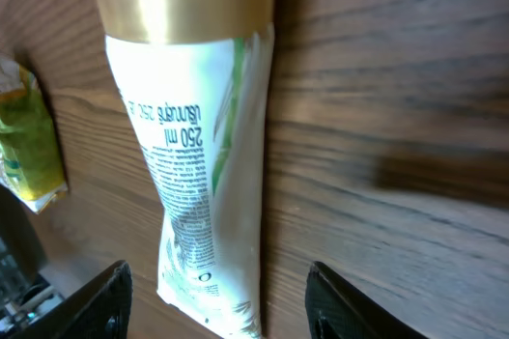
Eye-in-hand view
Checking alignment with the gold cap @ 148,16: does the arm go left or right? left
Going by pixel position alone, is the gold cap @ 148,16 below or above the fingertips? above
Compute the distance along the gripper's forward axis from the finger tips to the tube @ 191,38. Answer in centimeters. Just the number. 0.6
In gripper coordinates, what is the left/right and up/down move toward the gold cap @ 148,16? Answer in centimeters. 1.6 left and 7.2 up
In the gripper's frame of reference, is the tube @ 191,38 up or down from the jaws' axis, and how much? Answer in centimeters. 6.7 up
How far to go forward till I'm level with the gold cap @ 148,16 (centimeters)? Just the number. 0.7
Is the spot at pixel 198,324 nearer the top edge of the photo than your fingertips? no
